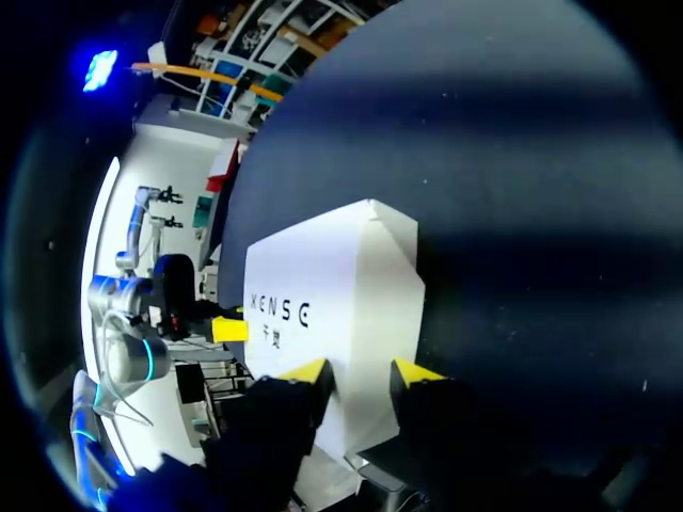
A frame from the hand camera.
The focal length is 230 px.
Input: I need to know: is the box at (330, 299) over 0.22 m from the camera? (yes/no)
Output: no
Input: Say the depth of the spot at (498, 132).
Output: ~9.3 cm
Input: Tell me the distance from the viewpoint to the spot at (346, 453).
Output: ~9.7 cm
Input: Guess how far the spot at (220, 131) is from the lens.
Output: ~250.2 cm
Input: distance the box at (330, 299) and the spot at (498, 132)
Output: ~14.0 cm
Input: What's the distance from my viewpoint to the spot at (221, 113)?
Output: ~226.6 cm
